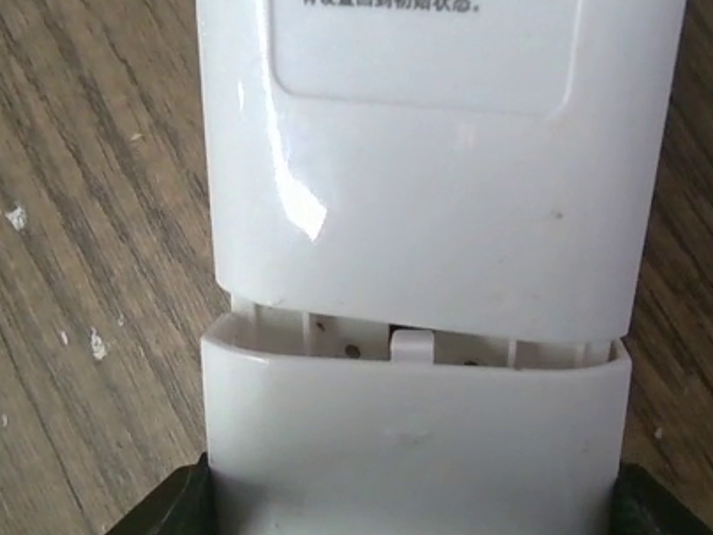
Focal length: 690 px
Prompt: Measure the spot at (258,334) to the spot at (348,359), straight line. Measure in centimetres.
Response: 1.2 cm

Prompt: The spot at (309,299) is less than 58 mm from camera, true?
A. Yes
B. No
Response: B.

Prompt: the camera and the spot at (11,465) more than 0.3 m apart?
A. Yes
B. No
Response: B.

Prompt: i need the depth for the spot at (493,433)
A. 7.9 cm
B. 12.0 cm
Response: A.

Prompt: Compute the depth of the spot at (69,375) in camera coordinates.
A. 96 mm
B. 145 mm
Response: B.

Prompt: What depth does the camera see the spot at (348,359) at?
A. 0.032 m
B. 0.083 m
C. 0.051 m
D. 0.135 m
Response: B.

